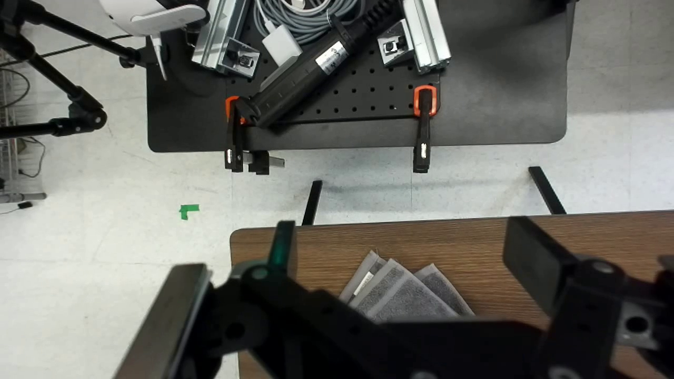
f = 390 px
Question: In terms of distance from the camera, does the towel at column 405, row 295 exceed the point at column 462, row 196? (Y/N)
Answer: N

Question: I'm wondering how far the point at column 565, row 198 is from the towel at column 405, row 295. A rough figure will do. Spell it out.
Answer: eight hundred sixty-nine millimetres

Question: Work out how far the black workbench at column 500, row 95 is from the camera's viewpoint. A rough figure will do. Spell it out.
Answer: five hundred fifteen millimetres

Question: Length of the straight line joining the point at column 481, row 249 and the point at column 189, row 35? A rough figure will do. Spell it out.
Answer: five hundred twenty-four millimetres

